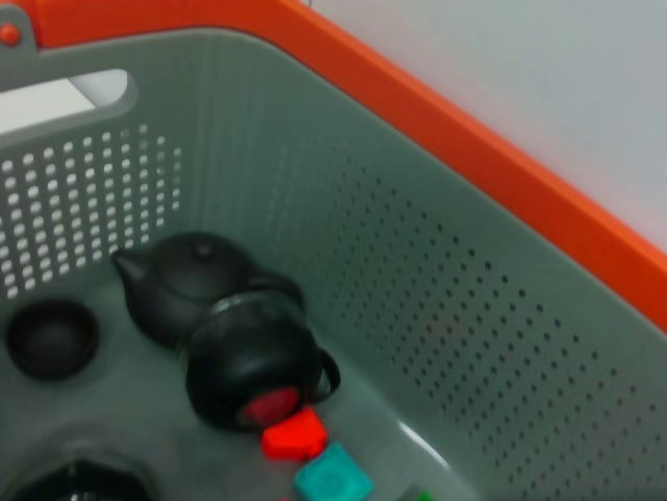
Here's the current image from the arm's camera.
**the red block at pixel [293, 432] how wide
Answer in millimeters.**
About 36 millimeters.

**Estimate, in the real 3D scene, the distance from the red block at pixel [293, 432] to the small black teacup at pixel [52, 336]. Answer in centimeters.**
About 14.7 centimeters.

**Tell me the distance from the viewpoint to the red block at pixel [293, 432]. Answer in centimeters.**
36.0 centimeters from the camera.

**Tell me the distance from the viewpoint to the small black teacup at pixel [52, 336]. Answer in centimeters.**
Estimated at 36.1 centimeters.

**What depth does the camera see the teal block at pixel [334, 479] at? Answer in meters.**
Close to 0.355 meters.

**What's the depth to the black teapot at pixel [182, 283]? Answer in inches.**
Somewhere near 14.2 inches.

